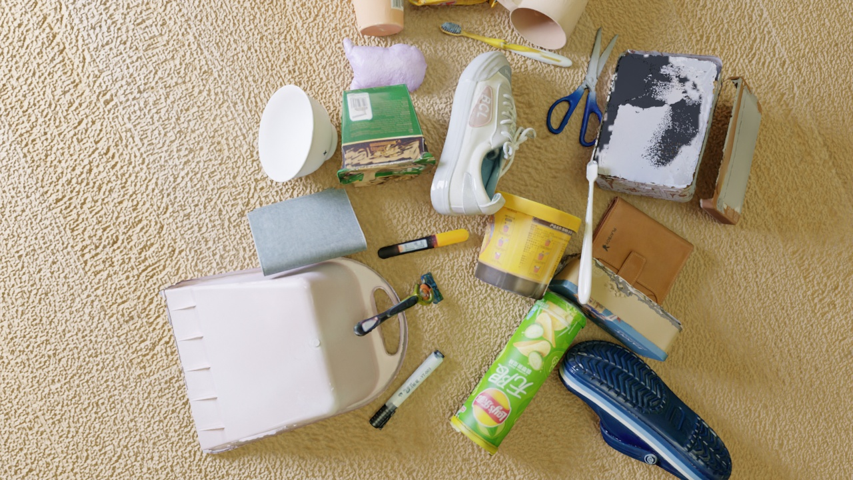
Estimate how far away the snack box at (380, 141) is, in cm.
76.0
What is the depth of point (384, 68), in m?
0.781
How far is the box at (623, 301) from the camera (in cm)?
80.8
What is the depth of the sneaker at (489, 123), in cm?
75.6
